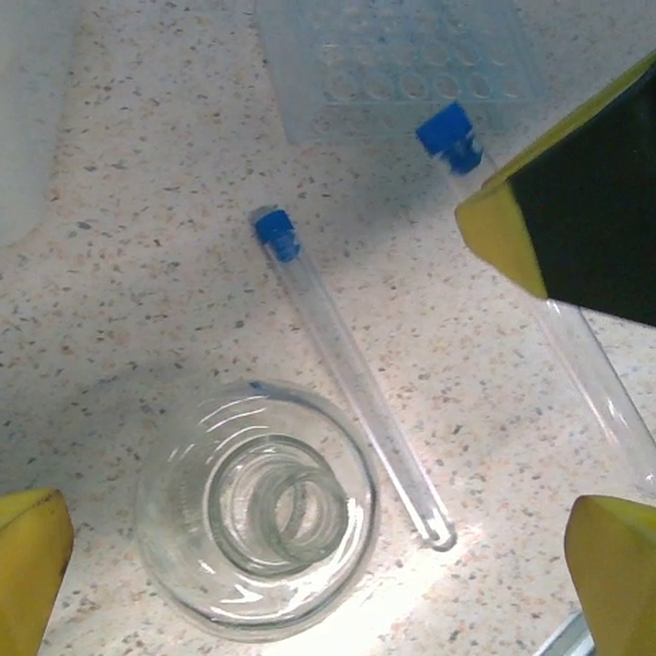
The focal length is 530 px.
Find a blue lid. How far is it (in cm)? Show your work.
Pixel: (447, 137)
Endpoints: (435, 115), (471, 169)
Apparent span = √((471 - 435)² + (169 - 115)²) = 65 px
Physical span ≈ 2.0 cm
Depth = focal length × physical span / apparent span = 530 × 2.0 / 65 = 16.3 cm
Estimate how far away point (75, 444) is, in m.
0.194
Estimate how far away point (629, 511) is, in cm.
8.0
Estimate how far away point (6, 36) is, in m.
0.107
